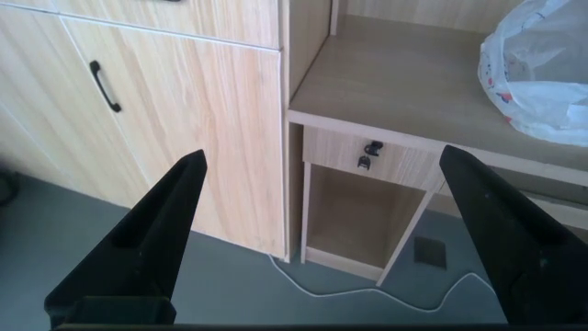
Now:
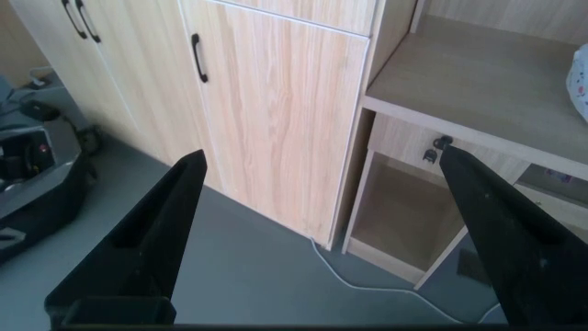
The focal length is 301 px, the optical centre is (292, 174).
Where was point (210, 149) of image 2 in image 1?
[142, 179]
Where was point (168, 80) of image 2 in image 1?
[77, 112]
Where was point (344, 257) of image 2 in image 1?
[305, 267]
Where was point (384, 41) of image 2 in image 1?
[299, 51]
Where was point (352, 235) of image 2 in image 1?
[308, 245]
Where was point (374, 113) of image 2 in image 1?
[301, 126]
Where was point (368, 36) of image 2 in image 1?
[278, 49]
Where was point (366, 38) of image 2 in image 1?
[276, 51]
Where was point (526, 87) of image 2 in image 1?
[445, 81]
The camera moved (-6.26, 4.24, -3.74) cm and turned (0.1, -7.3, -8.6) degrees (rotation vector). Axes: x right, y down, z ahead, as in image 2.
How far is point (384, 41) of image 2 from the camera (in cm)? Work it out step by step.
Match in image 1: (299, 51)
Lens distortion: small
Without the rotation = (299, 51) rotated by (-0.1, 7.3, 8.6) degrees = (356, 55)
Disparity in x = 356 − 384 = -28 px
Pixels from centre = 356 − 292 = 64 px
Depth = (focal length × move right − pixels from centre × move ahead) ÷ disparity = (301 × (-6.26) − 64 × (-3.74)) ÷ (-28) = (-1884.26 − (-239.36)) ÷ (-28) = -1644.9 ÷ (-28) = 58.7 cm
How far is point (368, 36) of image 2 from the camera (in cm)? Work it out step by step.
Match in image 1: (278, 49)
Lens distortion: small
Without the rotation = (278, 49) rotated by (-0.1, 7.3, 8.6) degrees = (335, 51)
Disparity in x = 335 − 368 = -33 px
Pixels from centre = 335 − 292 = 43 px
Depth = (focal length × move right − pixels from centre × move ahead) ÷ disparity = (301 × (-6.26) − 43 × (-3.74)) ÷ (-33) = (-1884.26 − (-160.82)) ÷ (-33) = -1723.44 ÷ (-33) = 52.2 cm
